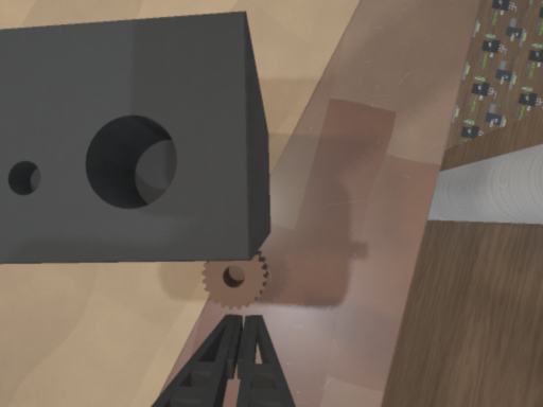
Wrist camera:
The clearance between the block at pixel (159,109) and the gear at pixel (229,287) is 0.4 centimeters.
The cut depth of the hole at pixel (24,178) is 0.5 centimeters.
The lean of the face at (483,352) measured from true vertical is 0°.
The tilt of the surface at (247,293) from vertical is 90°.
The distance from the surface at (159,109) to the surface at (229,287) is 9.0 centimeters.
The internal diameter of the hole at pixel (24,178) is 0.8 centimeters.
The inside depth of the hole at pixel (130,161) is 1.7 centimeters.
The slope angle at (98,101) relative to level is 0°.
